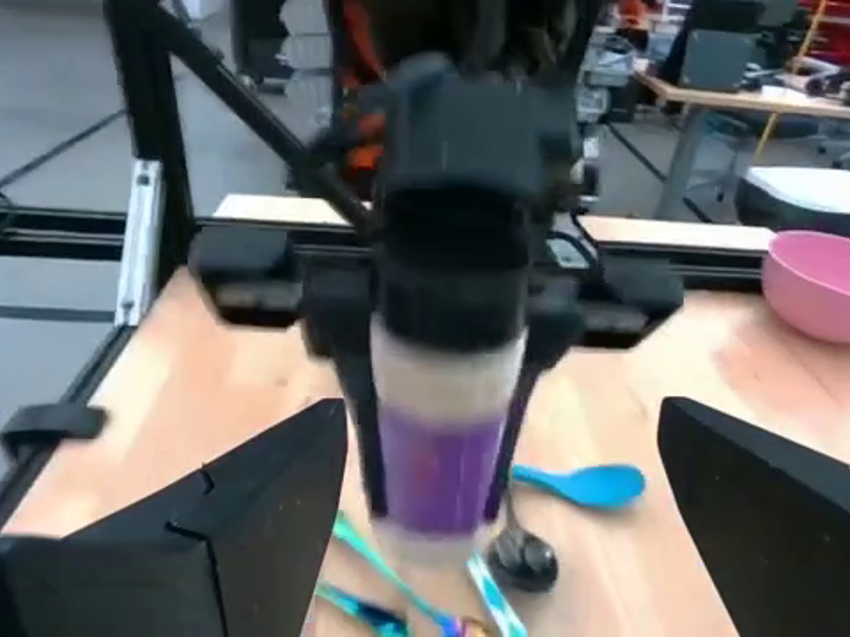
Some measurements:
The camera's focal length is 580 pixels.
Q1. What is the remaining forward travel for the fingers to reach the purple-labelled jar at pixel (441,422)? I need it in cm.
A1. Along where the gripper points, the separation between its tips and the purple-labelled jar at pixel (441,422) is 5.2cm.

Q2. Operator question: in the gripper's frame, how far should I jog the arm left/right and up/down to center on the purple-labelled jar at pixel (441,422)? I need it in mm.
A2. To center the purple-labelled jar at pixel (441,422) on the tool axis, the gripper moves 12mm to the left and 31mm down.

